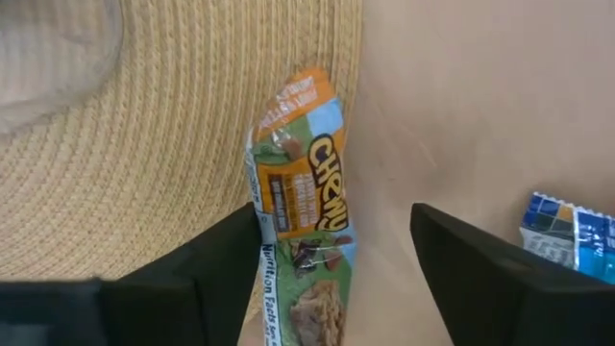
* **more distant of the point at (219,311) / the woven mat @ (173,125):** the woven mat @ (173,125)
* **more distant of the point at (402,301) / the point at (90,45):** the point at (402,301)
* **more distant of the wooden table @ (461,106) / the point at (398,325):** the point at (398,325)
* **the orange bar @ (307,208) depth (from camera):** 8.9 centimetres
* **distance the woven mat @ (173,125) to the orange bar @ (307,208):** 5.6 centimetres
